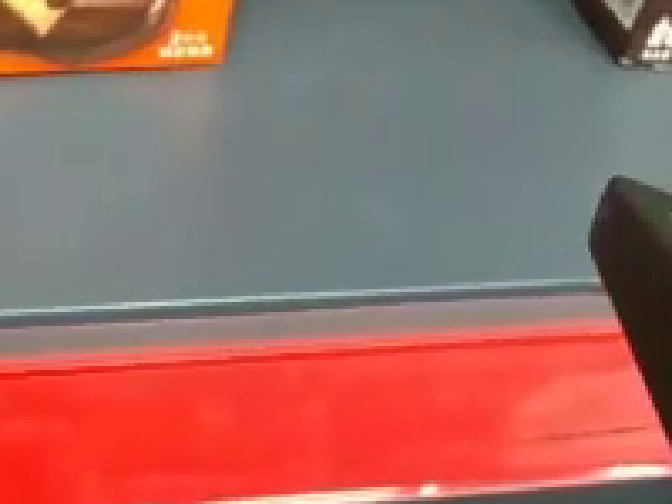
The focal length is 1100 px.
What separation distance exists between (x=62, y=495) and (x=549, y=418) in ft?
0.377

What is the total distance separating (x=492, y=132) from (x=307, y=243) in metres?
0.070

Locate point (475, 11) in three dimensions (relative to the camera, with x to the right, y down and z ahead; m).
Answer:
(0.039, -0.071, 0.337)

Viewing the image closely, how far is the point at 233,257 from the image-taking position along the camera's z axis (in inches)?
9.69

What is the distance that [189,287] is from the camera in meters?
0.237

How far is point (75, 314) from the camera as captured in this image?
22.5cm

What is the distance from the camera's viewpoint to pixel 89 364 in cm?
22.4

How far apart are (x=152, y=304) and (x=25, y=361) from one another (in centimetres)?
3.0

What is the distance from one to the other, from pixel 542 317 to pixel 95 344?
0.101 m

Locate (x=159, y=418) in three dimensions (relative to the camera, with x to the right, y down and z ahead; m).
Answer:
(-0.038, 0.036, 0.236)

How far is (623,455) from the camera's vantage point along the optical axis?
0.287m

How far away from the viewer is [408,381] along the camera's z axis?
0.830ft

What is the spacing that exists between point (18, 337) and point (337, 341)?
69mm

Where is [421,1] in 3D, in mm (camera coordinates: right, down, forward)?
(24, -74, 335)

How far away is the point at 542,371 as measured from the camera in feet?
0.867

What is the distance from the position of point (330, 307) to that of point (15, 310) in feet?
0.222

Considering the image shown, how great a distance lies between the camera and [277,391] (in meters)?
0.242

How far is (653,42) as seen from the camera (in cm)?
32.8
